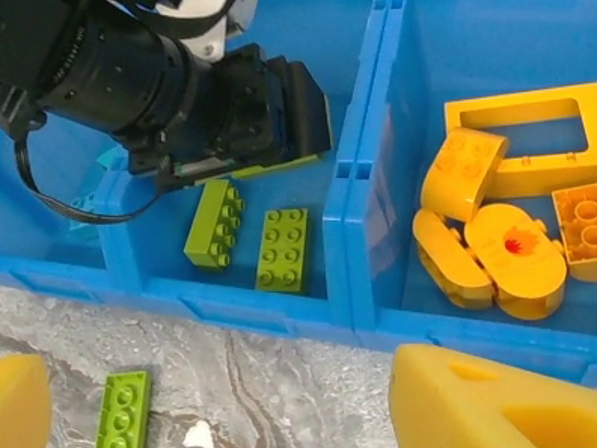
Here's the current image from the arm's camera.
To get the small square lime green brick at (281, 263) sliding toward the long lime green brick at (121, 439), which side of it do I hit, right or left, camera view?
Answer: right
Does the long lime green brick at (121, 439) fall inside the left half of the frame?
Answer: yes
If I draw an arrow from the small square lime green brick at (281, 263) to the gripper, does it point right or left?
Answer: left
